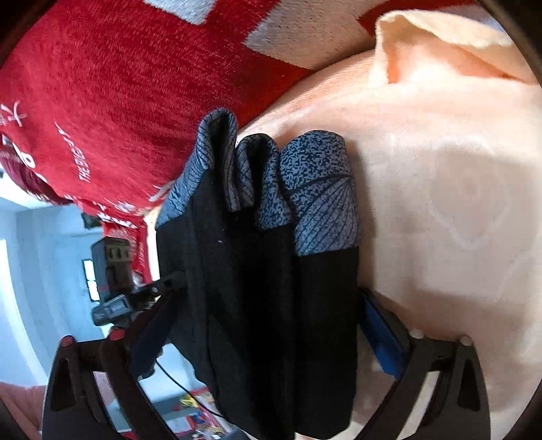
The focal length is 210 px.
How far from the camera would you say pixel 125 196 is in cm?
44.2

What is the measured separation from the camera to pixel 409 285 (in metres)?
0.074

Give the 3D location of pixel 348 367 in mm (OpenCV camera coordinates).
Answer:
(39, 67, 79)

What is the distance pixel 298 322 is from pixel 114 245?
29.5 cm

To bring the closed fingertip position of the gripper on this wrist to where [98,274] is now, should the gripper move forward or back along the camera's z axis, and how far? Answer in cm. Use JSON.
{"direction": "forward", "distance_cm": 7.8}

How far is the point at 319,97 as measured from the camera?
103 mm

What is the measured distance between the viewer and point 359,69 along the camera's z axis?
0.248 ft

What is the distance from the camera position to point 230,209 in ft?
0.291

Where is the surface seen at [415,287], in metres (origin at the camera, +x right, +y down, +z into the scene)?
(0.064, 0.025, 0.071)

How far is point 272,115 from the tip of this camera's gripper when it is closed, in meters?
0.120

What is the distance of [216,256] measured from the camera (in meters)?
0.087

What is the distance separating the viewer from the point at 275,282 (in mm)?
85

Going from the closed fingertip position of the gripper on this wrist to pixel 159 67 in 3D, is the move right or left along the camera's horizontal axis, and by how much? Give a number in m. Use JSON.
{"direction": "left", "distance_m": 0.071}

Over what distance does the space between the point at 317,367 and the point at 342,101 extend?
0.440ft

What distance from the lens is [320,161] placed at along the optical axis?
3.09 inches

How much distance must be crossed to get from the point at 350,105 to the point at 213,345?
140 mm

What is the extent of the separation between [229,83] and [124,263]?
0.289 m

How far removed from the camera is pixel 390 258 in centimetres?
8.1

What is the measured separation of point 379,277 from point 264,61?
13.3 cm

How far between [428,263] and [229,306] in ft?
0.285

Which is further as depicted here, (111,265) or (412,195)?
(111,265)

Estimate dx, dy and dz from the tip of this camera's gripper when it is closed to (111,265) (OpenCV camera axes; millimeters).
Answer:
(-222, 14, 103)

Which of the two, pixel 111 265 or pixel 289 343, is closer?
pixel 289 343

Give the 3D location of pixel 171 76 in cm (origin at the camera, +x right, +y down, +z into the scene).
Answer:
(-6.5, -10.3, 10.0)
